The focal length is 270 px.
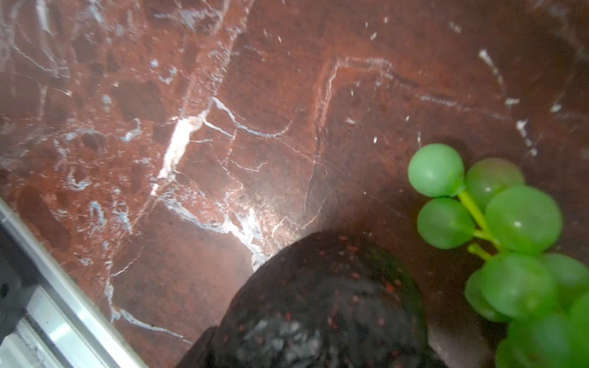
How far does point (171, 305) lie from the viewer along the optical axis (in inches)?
6.09

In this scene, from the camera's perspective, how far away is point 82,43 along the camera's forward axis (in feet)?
0.536

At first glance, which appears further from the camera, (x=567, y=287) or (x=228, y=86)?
(x=228, y=86)

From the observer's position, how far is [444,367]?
68 millimetres

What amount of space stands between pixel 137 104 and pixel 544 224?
18.6cm

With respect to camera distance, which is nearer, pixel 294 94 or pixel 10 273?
pixel 294 94

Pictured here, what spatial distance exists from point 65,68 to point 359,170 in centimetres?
18.5

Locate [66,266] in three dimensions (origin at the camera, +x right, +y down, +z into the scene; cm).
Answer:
(-14.5, 4.9, 17.8)

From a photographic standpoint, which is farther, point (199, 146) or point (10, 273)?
point (10, 273)

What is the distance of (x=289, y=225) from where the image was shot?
0.131 meters

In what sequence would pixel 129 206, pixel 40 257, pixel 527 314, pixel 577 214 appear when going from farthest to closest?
1. pixel 40 257
2. pixel 129 206
3. pixel 577 214
4. pixel 527 314

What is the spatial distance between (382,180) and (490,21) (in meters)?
0.071

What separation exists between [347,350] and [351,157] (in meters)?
0.076

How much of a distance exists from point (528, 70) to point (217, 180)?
5.60 inches

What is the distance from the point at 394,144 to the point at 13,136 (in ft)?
0.787

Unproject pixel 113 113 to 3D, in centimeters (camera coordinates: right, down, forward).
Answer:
(-10.4, -3.8, 15.9)

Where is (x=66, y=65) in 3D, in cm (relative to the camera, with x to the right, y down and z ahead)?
(-13.7, -6.7, 16.8)

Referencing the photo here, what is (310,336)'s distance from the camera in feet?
0.211

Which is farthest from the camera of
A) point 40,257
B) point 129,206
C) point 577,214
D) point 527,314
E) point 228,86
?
point 40,257

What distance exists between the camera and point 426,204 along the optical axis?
0.101m

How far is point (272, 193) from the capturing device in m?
0.133

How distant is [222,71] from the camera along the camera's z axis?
0.137 m

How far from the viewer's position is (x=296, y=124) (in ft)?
0.418
